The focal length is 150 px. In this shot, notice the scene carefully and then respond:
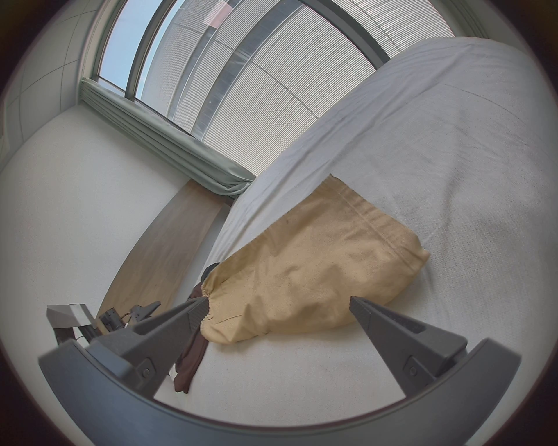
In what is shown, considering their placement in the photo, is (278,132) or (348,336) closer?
(348,336)

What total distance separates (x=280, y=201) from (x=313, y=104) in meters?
0.904

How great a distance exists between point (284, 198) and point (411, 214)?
36.5 centimetres

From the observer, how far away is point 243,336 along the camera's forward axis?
22.3 centimetres

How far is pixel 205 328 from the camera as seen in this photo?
0.297 metres

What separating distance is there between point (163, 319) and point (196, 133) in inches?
58.46

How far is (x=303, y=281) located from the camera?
17.8cm

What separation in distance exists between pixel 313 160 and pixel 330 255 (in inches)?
14.65

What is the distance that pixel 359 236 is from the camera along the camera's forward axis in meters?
0.167

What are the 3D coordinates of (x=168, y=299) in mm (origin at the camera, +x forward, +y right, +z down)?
(727, -673, 463)

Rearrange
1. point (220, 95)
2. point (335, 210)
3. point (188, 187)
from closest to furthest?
1. point (335, 210)
2. point (220, 95)
3. point (188, 187)

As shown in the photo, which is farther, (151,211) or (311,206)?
(151,211)

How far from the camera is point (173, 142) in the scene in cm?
100.3

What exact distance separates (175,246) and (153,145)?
3.057 feet

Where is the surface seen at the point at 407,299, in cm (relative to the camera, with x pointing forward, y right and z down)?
(10.0, 11.6, 6.9)

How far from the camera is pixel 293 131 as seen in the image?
3.407 ft

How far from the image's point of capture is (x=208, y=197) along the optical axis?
4.167 feet

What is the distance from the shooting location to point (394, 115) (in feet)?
0.789

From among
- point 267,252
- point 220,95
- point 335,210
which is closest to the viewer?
point 335,210

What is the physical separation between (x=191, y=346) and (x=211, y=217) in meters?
0.995

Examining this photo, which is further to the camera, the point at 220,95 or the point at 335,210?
the point at 220,95

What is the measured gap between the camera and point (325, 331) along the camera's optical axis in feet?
0.488

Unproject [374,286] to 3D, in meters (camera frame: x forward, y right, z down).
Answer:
(0.112, 0.083, 0.055)
